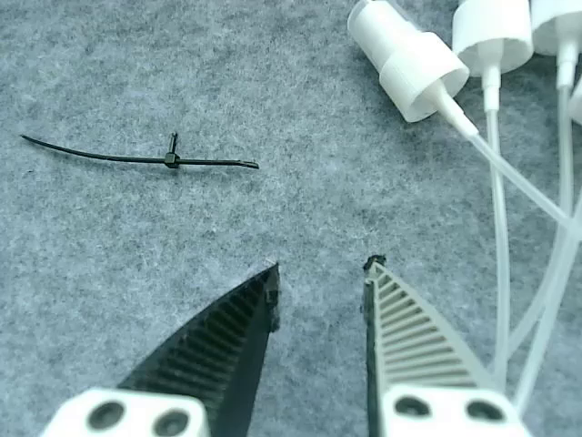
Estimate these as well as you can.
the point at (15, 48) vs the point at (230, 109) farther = The point at (15, 48).
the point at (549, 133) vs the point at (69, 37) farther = The point at (69, 37).
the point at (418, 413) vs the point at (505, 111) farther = The point at (505, 111).
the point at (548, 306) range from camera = 12.3 centimetres.
